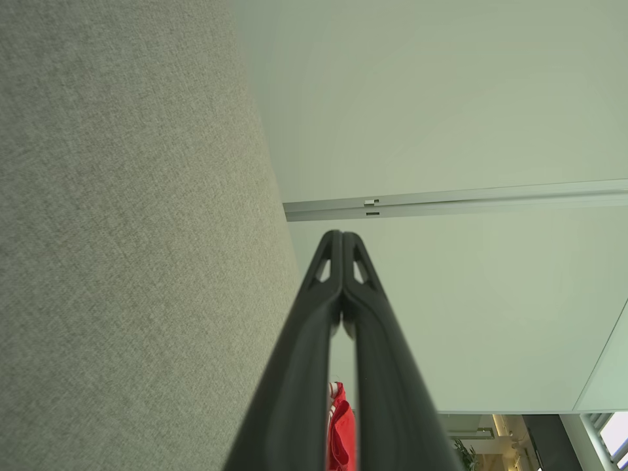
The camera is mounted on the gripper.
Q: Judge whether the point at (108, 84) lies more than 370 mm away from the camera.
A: No
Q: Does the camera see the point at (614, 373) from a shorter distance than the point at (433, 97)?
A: No
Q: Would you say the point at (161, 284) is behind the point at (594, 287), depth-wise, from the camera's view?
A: No
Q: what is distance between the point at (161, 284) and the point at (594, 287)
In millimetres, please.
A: 892
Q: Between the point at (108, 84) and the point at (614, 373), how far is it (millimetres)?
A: 1234
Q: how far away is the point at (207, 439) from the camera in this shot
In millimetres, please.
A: 222
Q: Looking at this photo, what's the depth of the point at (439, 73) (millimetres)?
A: 512
